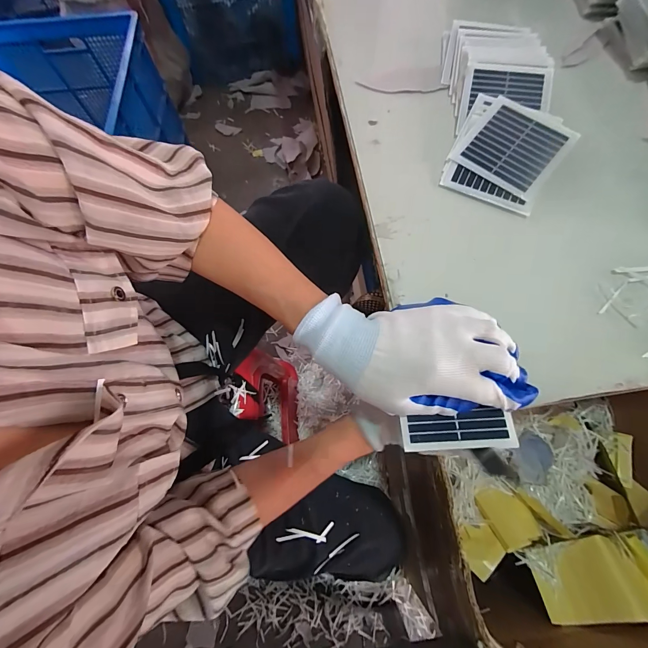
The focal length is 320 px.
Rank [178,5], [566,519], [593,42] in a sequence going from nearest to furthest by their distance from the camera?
[593,42] < [566,519] < [178,5]

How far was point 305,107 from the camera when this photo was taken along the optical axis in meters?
1.51

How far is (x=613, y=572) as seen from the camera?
56.6 cm

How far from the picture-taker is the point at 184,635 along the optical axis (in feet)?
2.88

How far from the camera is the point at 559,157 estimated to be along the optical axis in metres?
0.34

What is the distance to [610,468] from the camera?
26.51 inches

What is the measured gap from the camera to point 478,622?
0.39 meters

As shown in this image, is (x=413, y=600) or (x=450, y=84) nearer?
(x=450, y=84)

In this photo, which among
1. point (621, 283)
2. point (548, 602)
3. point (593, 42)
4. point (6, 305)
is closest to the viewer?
point (6, 305)

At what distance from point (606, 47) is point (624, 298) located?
372 millimetres

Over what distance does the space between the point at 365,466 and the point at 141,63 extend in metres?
1.35

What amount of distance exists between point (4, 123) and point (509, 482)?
2.780 feet

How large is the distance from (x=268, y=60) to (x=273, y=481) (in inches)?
71.20

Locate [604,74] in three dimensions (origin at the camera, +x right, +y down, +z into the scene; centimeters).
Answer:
(35.0, -31.0, 40.3)

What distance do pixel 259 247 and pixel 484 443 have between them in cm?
24.7

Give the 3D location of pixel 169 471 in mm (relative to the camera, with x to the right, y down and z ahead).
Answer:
(-125, 119, 262)

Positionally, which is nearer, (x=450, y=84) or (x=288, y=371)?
(x=450, y=84)

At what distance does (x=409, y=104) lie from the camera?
398 millimetres

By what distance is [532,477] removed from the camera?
0.63 meters

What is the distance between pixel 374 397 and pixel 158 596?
8.92 inches

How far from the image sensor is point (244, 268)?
277mm

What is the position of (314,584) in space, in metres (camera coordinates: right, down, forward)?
(-0.024, 0.702, 0.871)

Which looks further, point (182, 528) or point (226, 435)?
point (226, 435)
